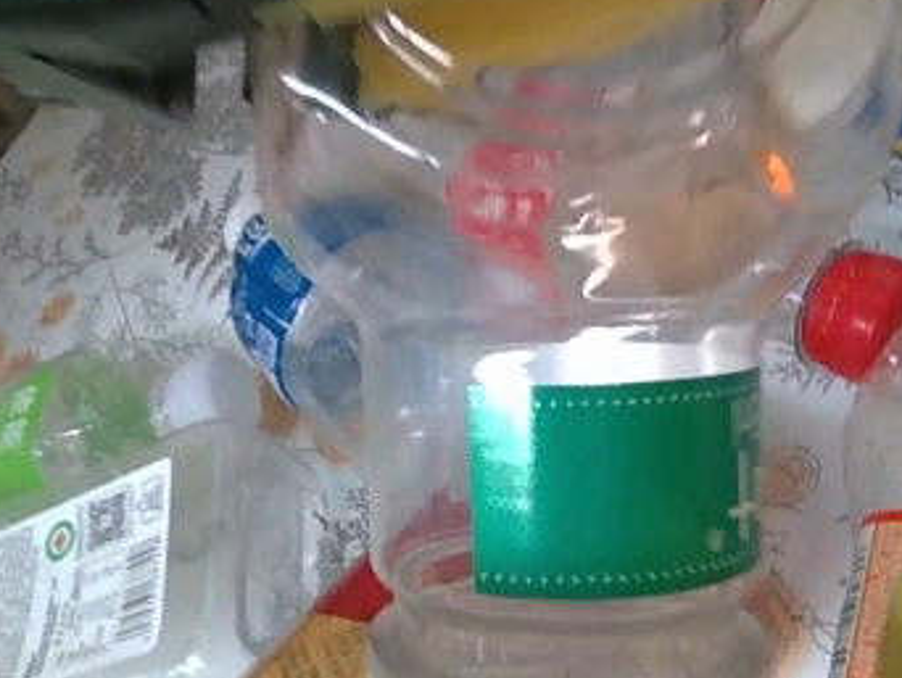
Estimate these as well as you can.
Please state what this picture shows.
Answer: The picture shows a close view of several clear plastic bottles and containers gathered on a surface with a printed plant pattern.
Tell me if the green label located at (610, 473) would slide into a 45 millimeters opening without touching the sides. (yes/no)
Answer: Yes.
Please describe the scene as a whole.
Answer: A large transparent plastic bottle with a green label dominates the foreground. Around it lie other plastic items, including a container with a white barcode label on the left, a bottle with a blue label behind, and a red-capped bottle on the right. They rest on a light surface decorated with leaves and ferns, with dark and yellow items at the top.
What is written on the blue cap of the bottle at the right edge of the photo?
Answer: That cap is red, not blue.
